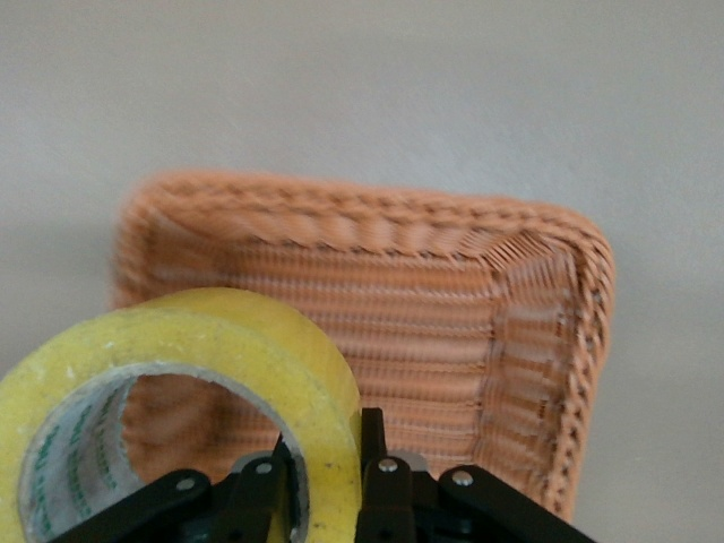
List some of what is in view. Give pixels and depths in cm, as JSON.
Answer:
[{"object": "basket", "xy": [543, 307], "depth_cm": 23.1}, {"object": "tape", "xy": [227, 345], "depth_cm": 11.5}]

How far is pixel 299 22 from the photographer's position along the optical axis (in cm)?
24.7

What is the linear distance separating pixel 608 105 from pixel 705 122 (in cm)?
6.1

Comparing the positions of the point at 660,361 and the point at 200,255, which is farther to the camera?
the point at 660,361

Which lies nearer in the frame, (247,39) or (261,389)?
(261,389)

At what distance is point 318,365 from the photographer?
127 mm

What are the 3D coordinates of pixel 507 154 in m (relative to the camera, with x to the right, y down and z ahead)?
(0.085, -0.071, 0.260)

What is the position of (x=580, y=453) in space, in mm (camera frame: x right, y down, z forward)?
(107, 89, 215)

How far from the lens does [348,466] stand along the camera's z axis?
12.1cm

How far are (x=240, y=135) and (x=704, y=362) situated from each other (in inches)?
12.73

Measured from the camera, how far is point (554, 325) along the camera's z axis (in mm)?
224

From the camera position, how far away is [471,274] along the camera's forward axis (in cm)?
26.3

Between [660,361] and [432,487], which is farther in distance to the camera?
[660,361]

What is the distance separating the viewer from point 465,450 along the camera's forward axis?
0.911 ft

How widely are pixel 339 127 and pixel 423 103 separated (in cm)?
5.1

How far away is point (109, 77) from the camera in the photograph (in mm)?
246

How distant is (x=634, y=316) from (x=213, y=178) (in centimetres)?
26.1

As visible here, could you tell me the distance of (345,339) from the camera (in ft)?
0.880
